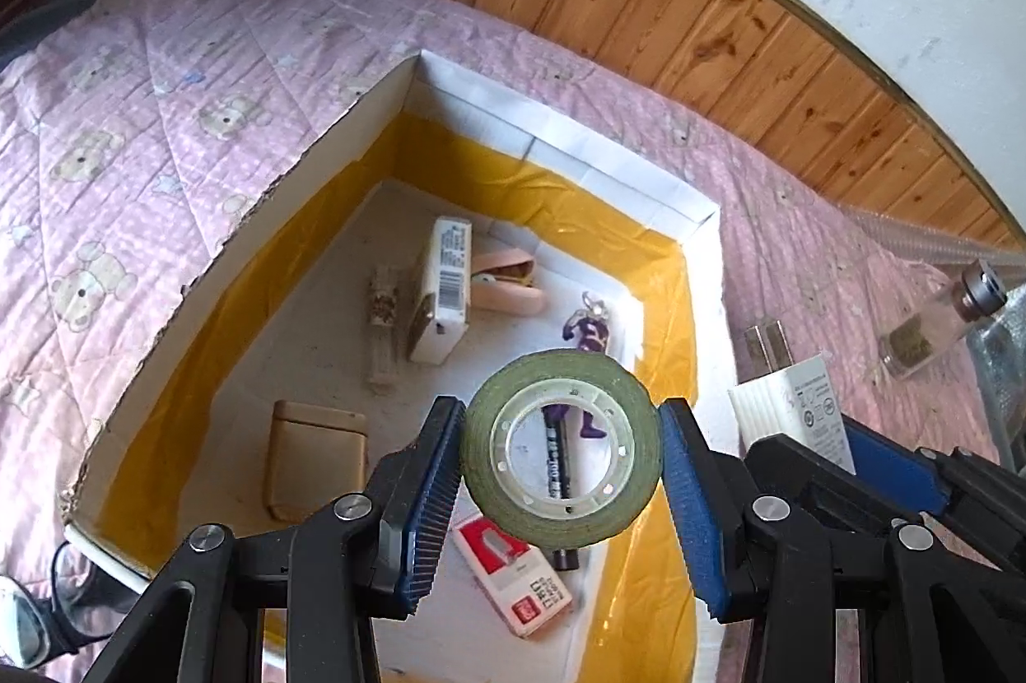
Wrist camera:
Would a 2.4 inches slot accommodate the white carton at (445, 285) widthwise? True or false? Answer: True.
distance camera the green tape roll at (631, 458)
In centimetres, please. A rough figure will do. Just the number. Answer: 11
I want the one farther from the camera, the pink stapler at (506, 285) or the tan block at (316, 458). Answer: pink stapler
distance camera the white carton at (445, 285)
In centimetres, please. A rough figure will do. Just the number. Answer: 27
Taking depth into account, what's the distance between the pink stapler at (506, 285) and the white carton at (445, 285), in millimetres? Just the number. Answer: 65
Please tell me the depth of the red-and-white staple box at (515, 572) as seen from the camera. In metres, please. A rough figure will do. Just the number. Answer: 0.23
